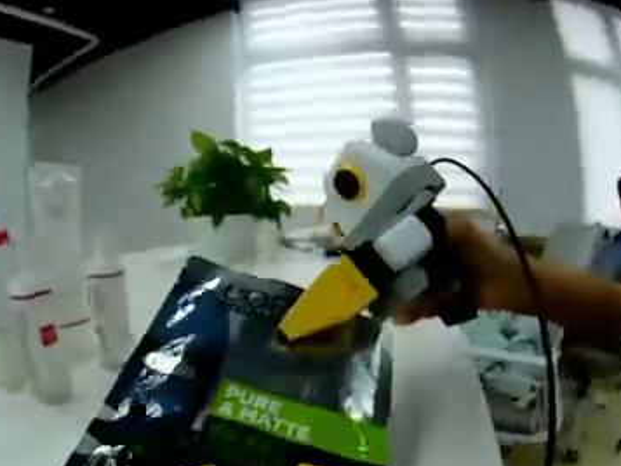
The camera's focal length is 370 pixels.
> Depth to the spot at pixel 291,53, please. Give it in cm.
I'd estimate 246.4 centimetres.
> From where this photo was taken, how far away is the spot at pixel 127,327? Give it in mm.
Depth: 278 millimetres.
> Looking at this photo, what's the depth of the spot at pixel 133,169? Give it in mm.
2784 millimetres.
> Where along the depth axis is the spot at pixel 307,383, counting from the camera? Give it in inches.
It's about 5.6 inches away.
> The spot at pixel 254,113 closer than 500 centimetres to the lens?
yes
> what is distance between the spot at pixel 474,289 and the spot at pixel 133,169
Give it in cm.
roughly 303.0 centimetres
